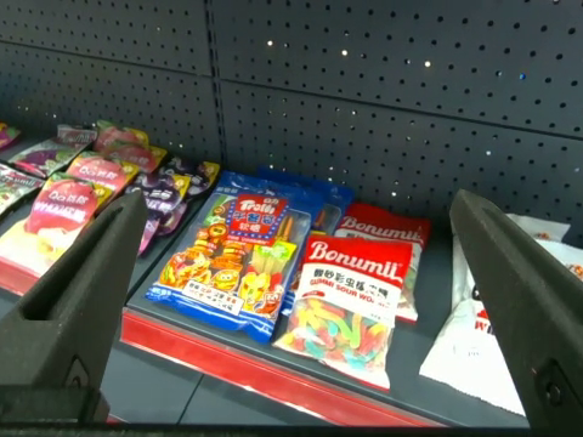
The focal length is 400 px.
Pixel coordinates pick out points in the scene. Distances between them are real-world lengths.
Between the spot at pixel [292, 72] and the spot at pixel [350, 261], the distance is 0.265 m.
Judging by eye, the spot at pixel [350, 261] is 0.485 m from the camera.
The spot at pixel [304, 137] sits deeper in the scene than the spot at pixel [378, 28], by 0.127 m.
